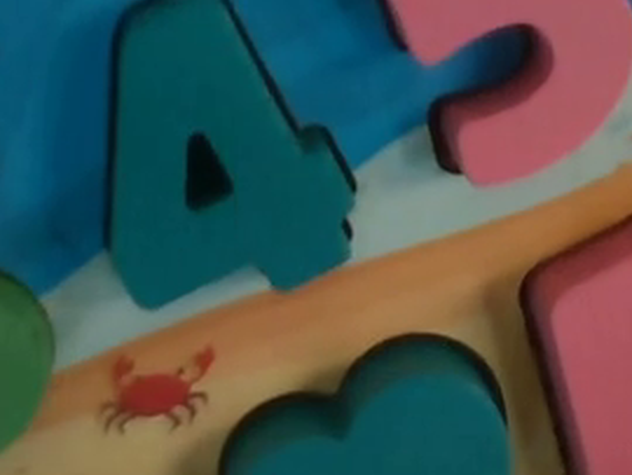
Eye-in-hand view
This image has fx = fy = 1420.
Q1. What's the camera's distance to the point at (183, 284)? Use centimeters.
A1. ~17.2 centimeters

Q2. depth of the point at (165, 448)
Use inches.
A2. ~7.3 inches

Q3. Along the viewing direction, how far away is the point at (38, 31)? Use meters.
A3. ~0.167 meters

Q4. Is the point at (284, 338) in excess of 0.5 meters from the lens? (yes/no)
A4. no

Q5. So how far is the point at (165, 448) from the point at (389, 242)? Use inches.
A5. ~1.6 inches

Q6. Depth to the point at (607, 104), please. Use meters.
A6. ~0.169 meters

